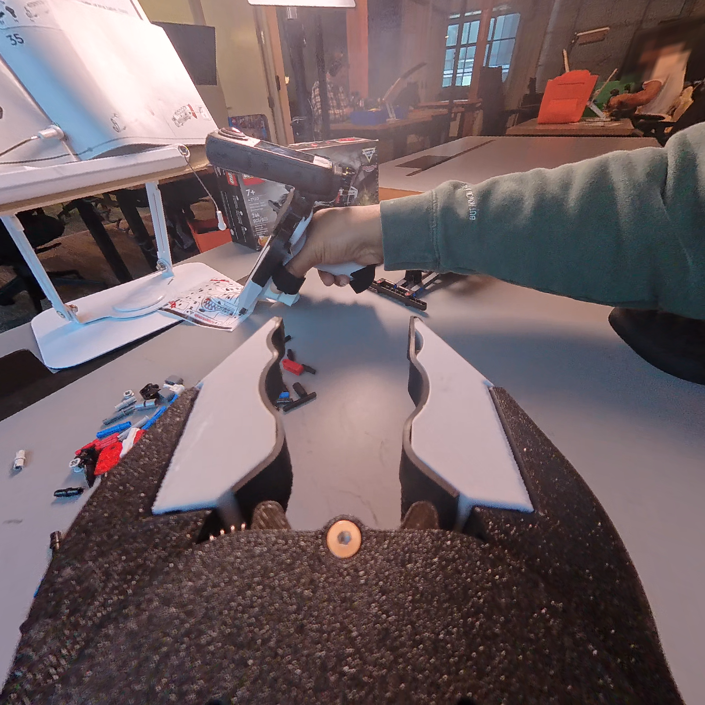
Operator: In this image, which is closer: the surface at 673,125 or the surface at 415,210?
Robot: the surface at 415,210
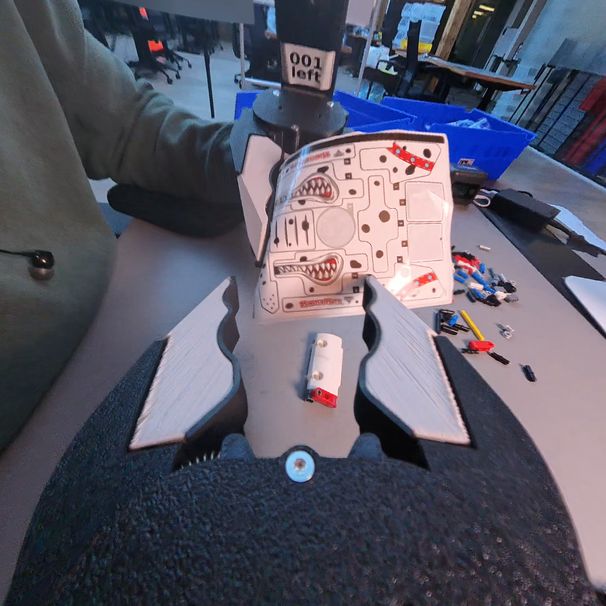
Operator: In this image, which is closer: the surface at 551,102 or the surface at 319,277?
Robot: the surface at 319,277
